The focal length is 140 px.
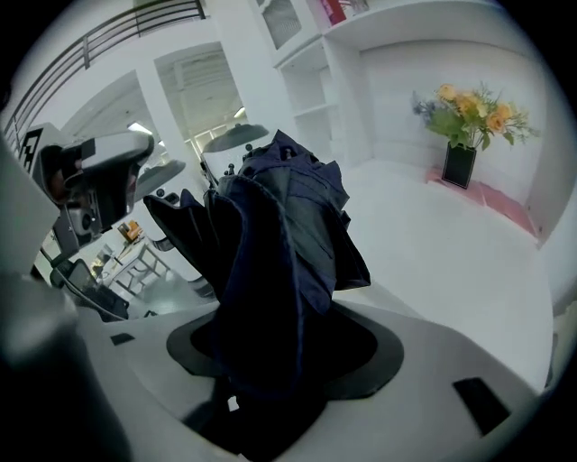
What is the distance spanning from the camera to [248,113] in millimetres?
1200

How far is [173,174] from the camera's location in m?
0.681

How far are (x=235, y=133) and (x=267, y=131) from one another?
0.249 m

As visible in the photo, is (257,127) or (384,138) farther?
(257,127)

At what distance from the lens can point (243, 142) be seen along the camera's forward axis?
806 millimetres

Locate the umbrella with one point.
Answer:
[280, 244]

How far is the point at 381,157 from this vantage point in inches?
20.49

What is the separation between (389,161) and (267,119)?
3.656ft

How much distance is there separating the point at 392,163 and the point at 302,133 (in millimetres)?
449

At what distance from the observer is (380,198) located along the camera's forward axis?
1.000 feet

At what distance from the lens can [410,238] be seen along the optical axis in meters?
0.199

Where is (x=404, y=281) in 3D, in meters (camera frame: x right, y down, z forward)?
(0.167, 0.072, 0.155)

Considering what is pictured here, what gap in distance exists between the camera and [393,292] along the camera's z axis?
5.89 inches

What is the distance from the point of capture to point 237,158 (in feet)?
2.743

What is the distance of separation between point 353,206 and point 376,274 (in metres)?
0.186

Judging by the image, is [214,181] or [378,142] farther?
[214,181]

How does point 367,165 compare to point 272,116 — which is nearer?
point 367,165

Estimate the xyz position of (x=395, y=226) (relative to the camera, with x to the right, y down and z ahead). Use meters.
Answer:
(0.211, -0.008, 0.229)
